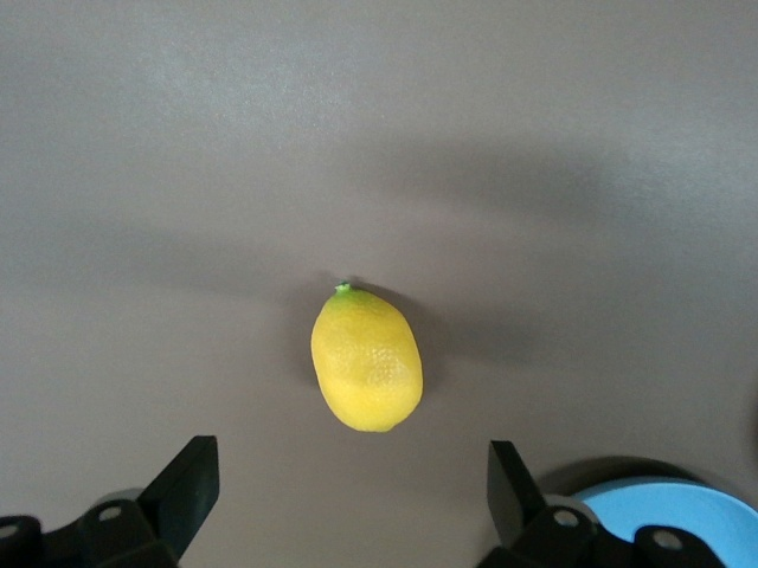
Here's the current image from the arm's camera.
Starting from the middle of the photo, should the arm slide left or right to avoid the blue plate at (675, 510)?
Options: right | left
left
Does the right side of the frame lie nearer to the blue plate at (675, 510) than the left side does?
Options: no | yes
yes
